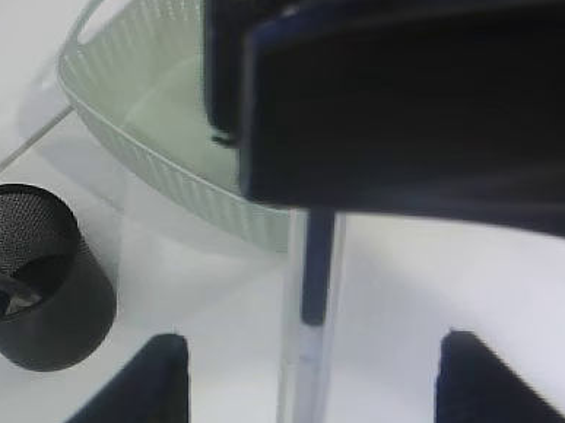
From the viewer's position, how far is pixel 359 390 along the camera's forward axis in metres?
0.465

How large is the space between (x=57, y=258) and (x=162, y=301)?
76 mm

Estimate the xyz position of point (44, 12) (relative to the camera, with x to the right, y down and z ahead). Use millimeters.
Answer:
(-201, -169, 612)

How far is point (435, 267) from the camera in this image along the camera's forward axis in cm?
50.3

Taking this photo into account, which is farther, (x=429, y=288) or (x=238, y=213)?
(x=429, y=288)

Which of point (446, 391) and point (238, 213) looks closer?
point (446, 391)

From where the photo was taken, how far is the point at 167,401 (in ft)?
0.331

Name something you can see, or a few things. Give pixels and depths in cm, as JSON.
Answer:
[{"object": "pen holder", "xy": [21, 277], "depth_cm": 48.8}]

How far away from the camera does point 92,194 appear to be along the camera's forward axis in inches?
21.04

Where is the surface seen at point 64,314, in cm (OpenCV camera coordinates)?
(-12.3, 5.8, 41.2)

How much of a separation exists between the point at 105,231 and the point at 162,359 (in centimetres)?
42.8

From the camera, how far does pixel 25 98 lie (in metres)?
0.572

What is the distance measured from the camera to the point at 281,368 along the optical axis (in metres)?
0.471

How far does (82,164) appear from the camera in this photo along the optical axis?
0.546m

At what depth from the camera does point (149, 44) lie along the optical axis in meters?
0.558

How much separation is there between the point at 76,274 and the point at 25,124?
20.7 centimetres

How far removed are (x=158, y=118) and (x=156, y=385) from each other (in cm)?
49.0

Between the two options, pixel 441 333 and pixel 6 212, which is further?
pixel 441 333
